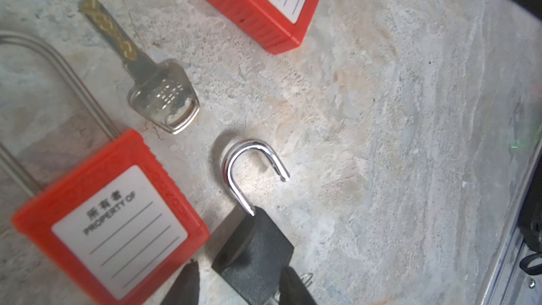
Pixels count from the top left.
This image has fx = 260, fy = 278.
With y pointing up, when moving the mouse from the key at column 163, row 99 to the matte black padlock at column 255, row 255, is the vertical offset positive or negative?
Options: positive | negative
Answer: negative
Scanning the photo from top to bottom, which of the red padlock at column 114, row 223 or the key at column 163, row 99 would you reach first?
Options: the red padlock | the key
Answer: the key
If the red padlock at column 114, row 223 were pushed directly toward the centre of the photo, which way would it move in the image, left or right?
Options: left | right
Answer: right
